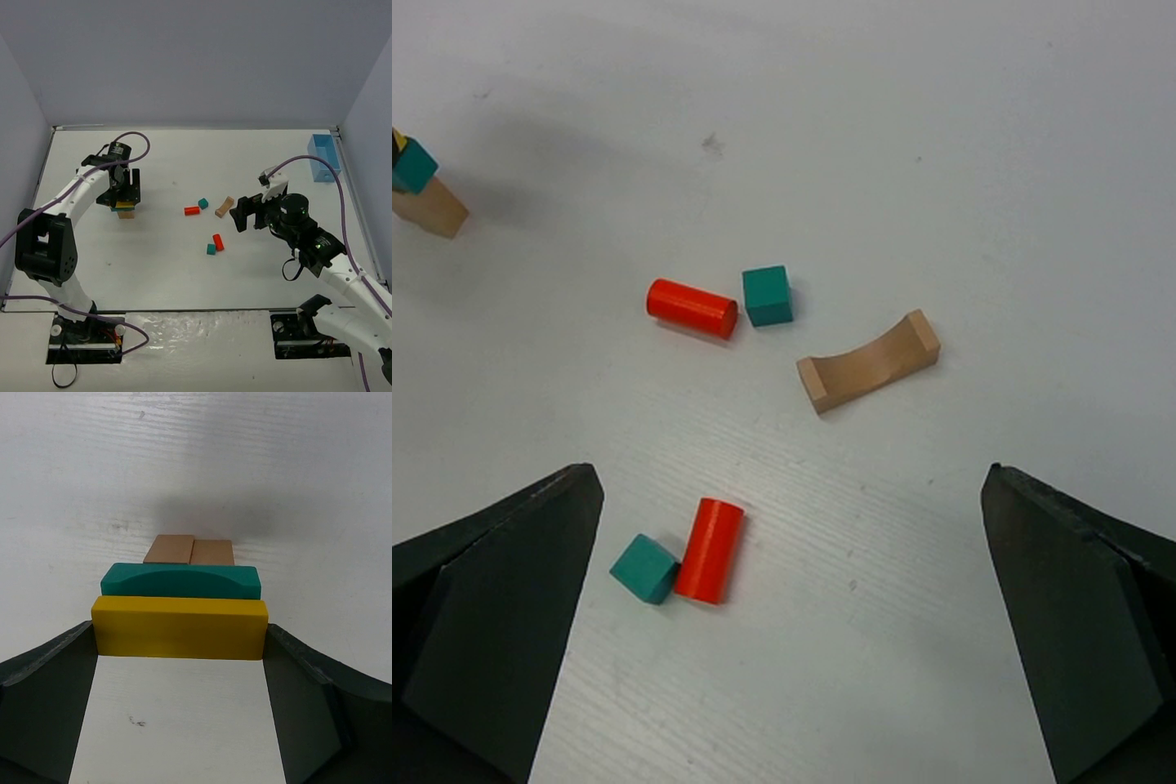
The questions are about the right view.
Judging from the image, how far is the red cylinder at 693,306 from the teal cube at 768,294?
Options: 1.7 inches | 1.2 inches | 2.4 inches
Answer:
1.7 inches
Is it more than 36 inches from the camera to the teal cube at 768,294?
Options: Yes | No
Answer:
No
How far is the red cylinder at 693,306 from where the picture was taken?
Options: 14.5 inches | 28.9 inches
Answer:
14.5 inches
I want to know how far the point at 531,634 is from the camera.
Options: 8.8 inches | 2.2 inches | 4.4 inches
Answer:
4.4 inches
